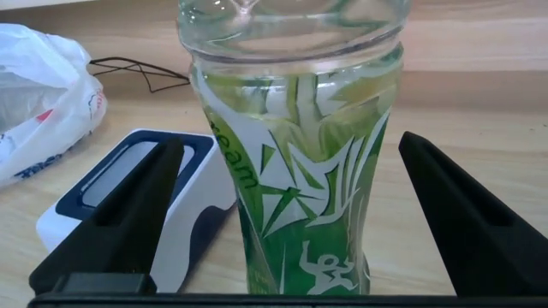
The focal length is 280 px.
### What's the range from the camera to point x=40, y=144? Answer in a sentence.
The estimated depth of point x=40, y=144 from the camera is 0.331 m.

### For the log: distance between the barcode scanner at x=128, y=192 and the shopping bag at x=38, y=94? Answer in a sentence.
The distance of the barcode scanner at x=128, y=192 from the shopping bag at x=38, y=94 is about 0.527 m.

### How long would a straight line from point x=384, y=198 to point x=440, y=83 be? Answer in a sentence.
A string stretched from point x=384, y=198 to point x=440, y=83 would measure 0.257 m.

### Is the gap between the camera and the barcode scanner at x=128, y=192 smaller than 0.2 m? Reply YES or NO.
YES

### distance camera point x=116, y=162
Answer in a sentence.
The z-distance from the camera to point x=116, y=162 is 0.221 m.

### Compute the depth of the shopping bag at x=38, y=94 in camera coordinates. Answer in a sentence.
From the look of it, the shopping bag at x=38, y=94 is 0.467 m from the camera.

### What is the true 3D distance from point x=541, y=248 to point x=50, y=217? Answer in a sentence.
The straight-line distance between point x=541, y=248 and point x=50, y=217 is 0.247 m.

